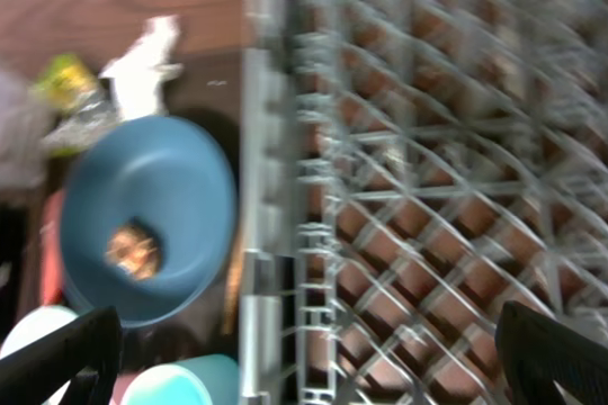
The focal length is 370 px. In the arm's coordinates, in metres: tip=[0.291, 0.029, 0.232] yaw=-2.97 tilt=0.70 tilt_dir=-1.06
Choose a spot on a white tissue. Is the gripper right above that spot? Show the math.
White tissue: pixel (137, 72)
Spot straight below the gripper: (385, 298)
Error right in the picture: about -0.257 m
Error up in the picture: about 0.240 m
Picture right, in the arm's axes = (cos(yaw), sin(yaw)) = (cos(-2.97), sin(-2.97)) = (-0.985, -0.171)
Picture up, in the arm's axes = (-sin(yaw), cos(yaw)) = (0.171, -0.985)
Move = error right * picture right + error up * picture up = -0.257 * (-0.985, -0.171) + 0.240 * (0.171, -0.985) = (0.294, -0.192) m
Target = tip + move = (0.291, 0.029) + (0.294, -0.192) = (0.585, -0.163) m
Length of the move = sqrt(0.294^2 + (-0.192)^2) = 0.351 m
Lined up (within 0.02 m)? 0.351 >= 0.02, so no
